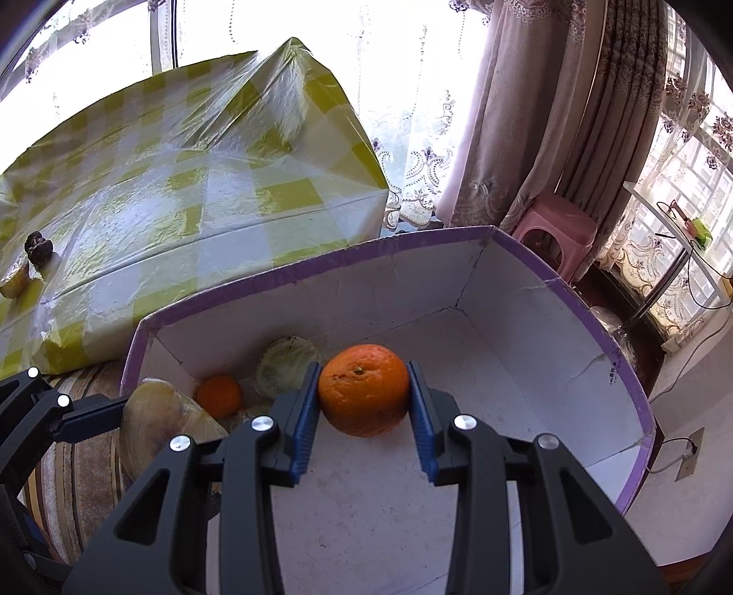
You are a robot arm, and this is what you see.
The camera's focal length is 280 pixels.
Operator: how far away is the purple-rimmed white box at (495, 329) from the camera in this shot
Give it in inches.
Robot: 10.8 in.
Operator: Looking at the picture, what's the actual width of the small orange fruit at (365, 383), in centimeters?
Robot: Roughly 3.4 cm.
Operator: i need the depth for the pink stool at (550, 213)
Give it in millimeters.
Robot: Depth: 809 mm.
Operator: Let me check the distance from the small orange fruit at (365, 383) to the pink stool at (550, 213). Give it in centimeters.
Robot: Approximately 102.7 cm.
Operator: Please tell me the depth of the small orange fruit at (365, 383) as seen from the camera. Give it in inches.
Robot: Approximately 3.8 in.
